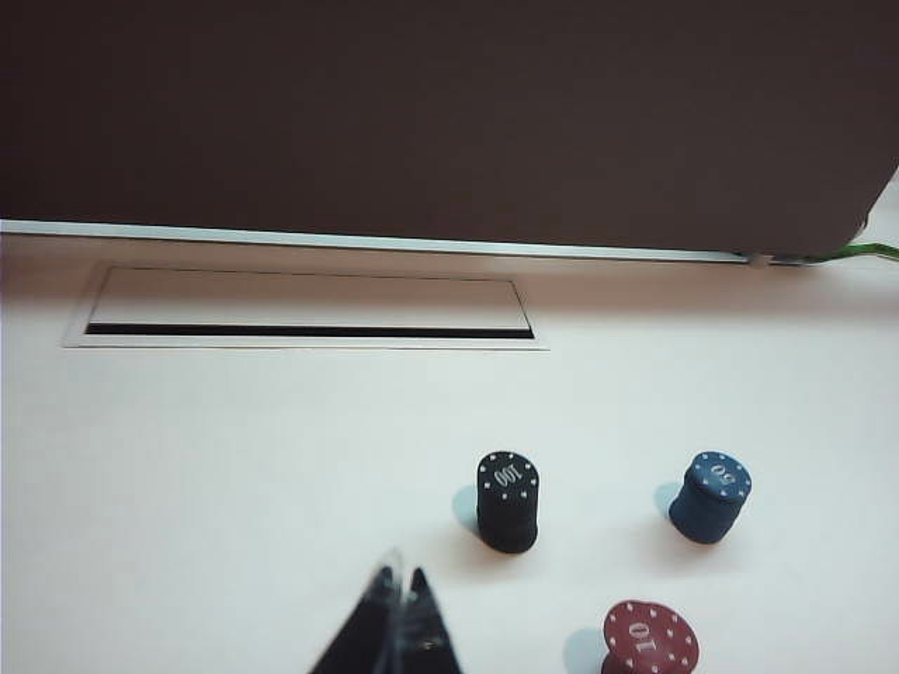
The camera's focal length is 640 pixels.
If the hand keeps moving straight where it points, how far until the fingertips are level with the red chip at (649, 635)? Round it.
Approx. 6 inches
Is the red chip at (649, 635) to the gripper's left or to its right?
Right
